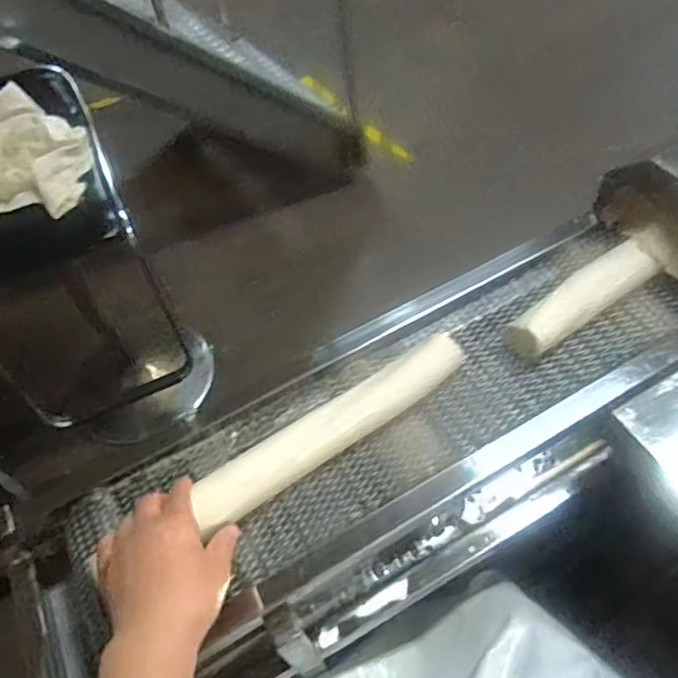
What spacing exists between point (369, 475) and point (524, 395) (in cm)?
17.4

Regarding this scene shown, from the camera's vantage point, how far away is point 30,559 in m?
0.666

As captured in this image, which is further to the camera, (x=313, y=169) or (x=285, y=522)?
(x=313, y=169)

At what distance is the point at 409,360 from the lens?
612mm

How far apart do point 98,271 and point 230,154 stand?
1.794 feet

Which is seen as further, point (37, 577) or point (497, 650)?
point (37, 577)

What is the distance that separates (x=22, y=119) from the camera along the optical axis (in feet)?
3.691

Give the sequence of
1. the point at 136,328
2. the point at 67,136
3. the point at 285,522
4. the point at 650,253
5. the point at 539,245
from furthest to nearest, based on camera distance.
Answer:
the point at 136,328, the point at 67,136, the point at 539,245, the point at 650,253, the point at 285,522

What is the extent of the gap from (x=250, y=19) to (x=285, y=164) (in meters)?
0.758

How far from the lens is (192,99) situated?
1616mm

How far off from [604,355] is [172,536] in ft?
1.465

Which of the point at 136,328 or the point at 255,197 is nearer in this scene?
the point at 136,328

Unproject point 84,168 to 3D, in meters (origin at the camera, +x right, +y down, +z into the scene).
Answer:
(-0.453, -0.304, 1.096)

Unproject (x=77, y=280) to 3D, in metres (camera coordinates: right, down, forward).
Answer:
(-0.591, -0.133, 1.397)

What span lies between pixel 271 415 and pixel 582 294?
338 mm

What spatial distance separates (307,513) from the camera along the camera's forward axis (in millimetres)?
564

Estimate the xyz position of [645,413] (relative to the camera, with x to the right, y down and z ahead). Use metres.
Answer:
(0.282, 0.069, 0.568)

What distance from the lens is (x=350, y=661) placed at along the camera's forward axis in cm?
65.8

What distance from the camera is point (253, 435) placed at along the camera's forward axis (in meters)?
0.630

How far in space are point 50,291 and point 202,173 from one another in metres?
0.594

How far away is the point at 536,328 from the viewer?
0.596m

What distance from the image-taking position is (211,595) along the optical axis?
17.63 inches

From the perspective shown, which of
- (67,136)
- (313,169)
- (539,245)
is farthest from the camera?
(313,169)
